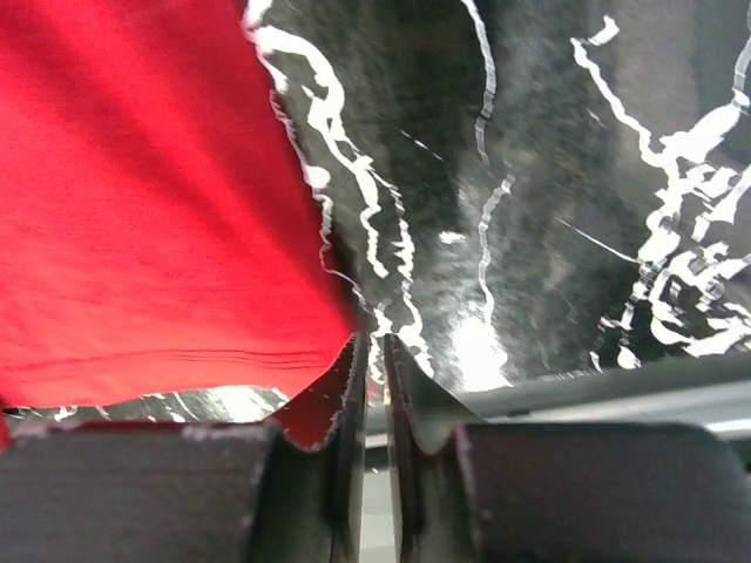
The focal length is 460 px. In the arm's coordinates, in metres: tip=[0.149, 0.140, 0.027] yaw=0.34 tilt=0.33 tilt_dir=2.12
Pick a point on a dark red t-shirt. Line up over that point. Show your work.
Dark red t-shirt: pixel (160, 217)
Where the gripper would land: (379, 308)
Gap right in the picture ≈ -0.069 m
Gap up in the picture ≈ 0.038 m
Picture right, in the arm's axes = (cos(yaw), sin(yaw)) = (cos(0.34), sin(0.34)) = (0.943, 0.333)
Picture up, in the arm's axes = (-sin(yaw), cos(yaw)) = (-0.333, 0.943)
Move = gap right × picture right + gap up × picture up = -0.069 × (0.943, 0.333) + 0.038 × (-0.333, 0.943) = (-0.078, 0.013) m
Goal = tip + move = (0.149, 0.140) + (-0.078, 0.013) = (0.071, 0.153) m
Length of the move = √((-0.078)² + 0.013²) = 0.079 m
Lined up before moving (within 0.02 m)? 0.079 ≥ 0.02, so no
